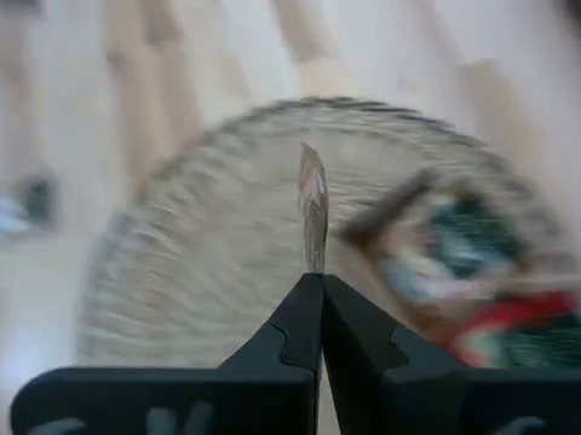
The point at column 539, row 144 sits 0.298 m from the camera.
In this image, the depth of the point at column 119, row 340 is roughly 0.310 m.
In camera coordinates, the point at column 387, row 295 has a depth of 0.244 m.
For the point at column 262, row 260 versus the point at column 131, row 68, the deeper object is the point at column 131, row 68.
The depth at the point at column 133, row 62 is 0.385 m.
